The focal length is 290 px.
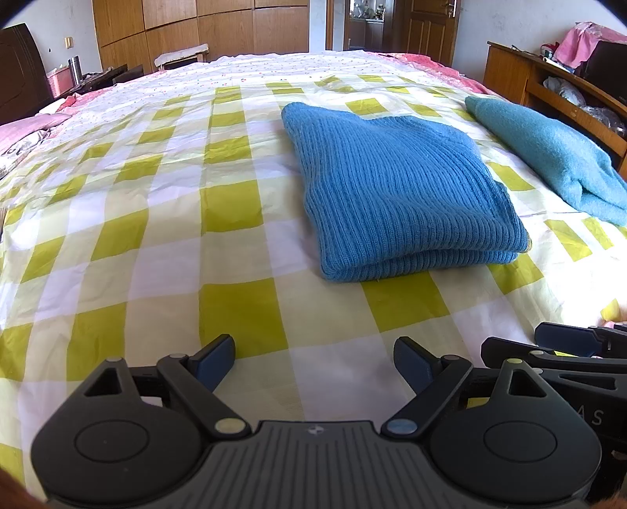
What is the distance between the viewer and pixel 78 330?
0.527 feet

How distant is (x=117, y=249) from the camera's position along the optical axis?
0.697ft

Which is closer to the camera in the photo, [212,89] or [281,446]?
[281,446]

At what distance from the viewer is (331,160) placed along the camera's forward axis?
210mm

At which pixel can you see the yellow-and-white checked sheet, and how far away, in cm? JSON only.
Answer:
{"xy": [231, 204], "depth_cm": 24.5}

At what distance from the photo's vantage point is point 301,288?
0.191 metres

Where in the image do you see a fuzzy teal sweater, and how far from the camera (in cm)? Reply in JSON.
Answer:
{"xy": [549, 153], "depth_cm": 26.9}

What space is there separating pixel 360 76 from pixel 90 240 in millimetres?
649

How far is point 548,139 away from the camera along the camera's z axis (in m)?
0.275

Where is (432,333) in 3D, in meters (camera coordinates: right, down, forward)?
(0.076, 0.039, 0.174)

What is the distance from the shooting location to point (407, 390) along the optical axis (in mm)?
148

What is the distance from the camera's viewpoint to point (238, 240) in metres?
0.221

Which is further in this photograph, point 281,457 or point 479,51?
point 479,51

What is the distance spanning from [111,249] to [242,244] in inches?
4.93

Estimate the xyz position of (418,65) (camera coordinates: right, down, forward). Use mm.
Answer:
(404, -805, 880)

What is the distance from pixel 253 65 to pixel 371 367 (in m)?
0.945

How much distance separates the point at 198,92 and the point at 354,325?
0.639 m

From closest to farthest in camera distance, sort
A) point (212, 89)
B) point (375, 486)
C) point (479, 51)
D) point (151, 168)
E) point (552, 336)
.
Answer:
point (375, 486) → point (552, 336) → point (151, 168) → point (212, 89) → point (479, 51)

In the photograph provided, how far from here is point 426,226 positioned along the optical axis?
6.80 inches
